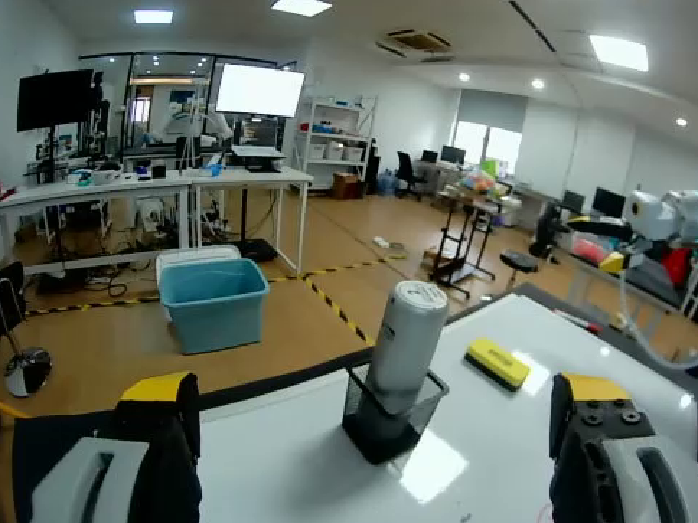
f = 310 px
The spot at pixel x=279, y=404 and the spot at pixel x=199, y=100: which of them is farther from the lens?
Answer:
the spot at pixel x=199, y=100
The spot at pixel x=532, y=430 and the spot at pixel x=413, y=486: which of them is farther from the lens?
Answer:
the spot at pixel x=532, y=430
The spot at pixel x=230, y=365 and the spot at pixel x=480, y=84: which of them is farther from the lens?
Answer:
the spot at pixel x=480, y=84
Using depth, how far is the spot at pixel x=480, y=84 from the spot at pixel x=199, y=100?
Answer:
4.56 m
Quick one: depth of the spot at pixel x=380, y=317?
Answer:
1.93 m
